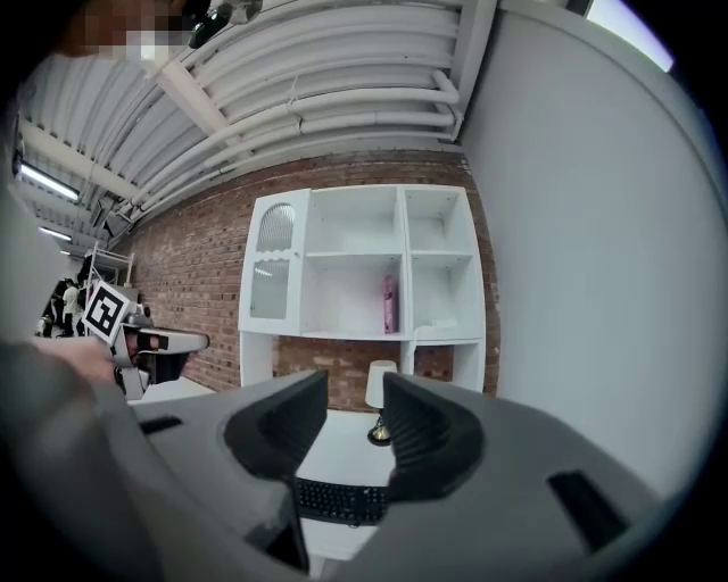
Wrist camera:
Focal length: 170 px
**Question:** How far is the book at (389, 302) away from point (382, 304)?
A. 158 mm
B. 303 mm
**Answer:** A. 158 mm

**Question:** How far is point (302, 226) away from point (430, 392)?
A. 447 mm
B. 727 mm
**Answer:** B. 727 mm

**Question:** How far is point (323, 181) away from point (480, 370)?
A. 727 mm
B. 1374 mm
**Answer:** B. 1374 mm

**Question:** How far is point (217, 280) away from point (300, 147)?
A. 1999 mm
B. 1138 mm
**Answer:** B. 1138 mm

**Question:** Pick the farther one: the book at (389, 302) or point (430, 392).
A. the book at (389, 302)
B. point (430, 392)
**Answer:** A. the book at (389, 302)

